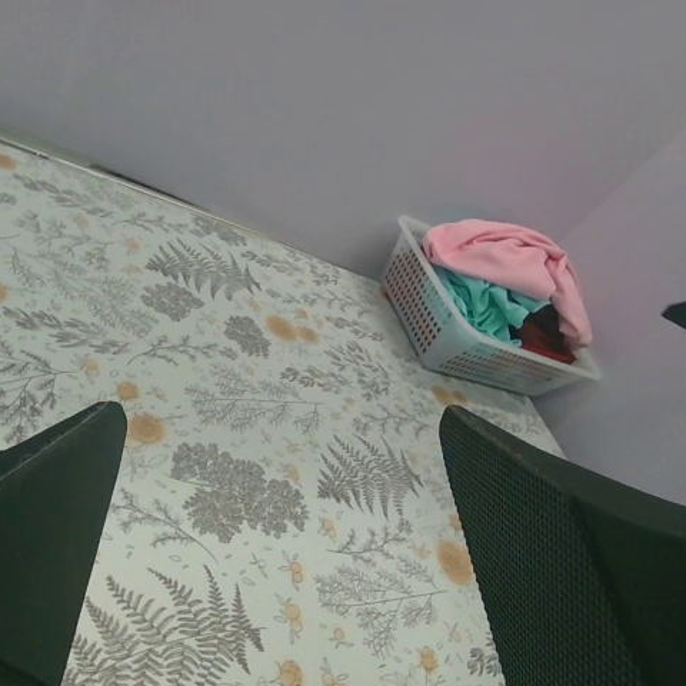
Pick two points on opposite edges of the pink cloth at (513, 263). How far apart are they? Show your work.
Physical size ~ 22.9 cm
Edge pixels: (445, 223), (584, 306)
Size in pixels = sqrt((584 - 445)**2 + (306 - 223)**2) = 162 px
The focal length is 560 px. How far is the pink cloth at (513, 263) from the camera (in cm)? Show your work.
Depth = focal length * physical size / size in pixels = 560 * 22.9 / 162 = 79.2 cm
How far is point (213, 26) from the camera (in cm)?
61.8
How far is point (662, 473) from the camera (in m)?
0.79
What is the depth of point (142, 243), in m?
0.63
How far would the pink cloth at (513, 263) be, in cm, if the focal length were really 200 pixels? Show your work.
Depth = focal length * physical size / size in pixels = 200 * 22.9 / 162 = 28.3 cm
